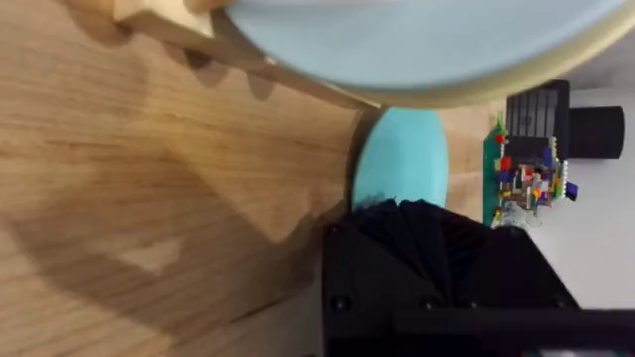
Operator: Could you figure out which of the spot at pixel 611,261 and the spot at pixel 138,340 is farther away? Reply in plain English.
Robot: From the camera's viewpoint, the farther of the spot at pixel 611,261 and the spot at pixel 138,340 is the spot at pixel 611,261.
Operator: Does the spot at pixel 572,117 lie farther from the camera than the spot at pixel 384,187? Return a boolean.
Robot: true
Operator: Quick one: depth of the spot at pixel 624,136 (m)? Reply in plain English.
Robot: From the lens, the spot at pixel 624,136 is about 1.87 m away.
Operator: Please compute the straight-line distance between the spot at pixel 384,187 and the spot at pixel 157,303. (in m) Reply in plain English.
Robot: As the crow flies, the spot at pixel 384,187 to the spot at pixel 157,303 is 0.13 m.
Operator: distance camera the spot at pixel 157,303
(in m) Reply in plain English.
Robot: The spot at pixel 157,303 appears at a camera distance of 0.10 m.
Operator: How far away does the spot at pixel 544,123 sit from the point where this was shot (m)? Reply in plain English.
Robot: The picture puts the spot at pixel 544,123 at a depth of 1.72 m.
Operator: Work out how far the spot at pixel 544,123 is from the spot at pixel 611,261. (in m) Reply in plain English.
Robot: The distance of the spot at pixel 544,123 from the spot at pixel 611,261 is about 0.84 m.
